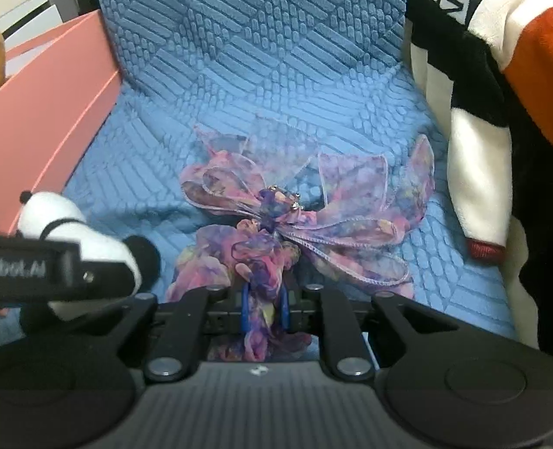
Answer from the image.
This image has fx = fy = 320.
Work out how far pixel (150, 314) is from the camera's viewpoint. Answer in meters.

0.083 meters

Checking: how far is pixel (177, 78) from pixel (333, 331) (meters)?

0.351 meters

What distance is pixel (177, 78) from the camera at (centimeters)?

33.5 centimeters

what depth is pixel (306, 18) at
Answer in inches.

11.1 inches

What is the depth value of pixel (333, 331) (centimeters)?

7.4 centimeters

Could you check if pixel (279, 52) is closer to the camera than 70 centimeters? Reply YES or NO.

YES

